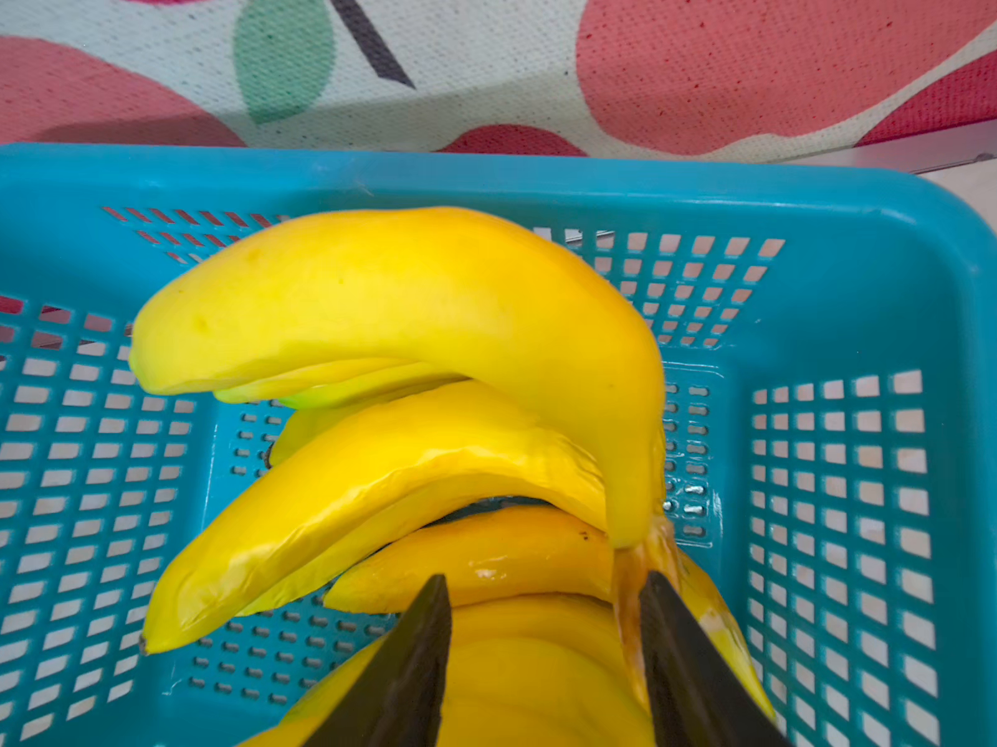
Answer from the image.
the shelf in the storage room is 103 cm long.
How far forward of the tool tip is the basket at 521,175, along the tool axis? No need to be exact.
Answer:
About 72 mm along the axis.
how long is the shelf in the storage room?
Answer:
the shelf in the storage room is 103 cm long.
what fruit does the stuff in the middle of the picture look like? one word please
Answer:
bananas
Give me the in-plane correction for aiming the gripper at the basket at 521,175. No need to be exact.
Answer:
7 mm left and 79 mm up, roughly.
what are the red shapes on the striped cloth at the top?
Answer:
the cloth isn't striped, it has big rounded shapes
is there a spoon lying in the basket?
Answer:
no, there's no spoon in there.
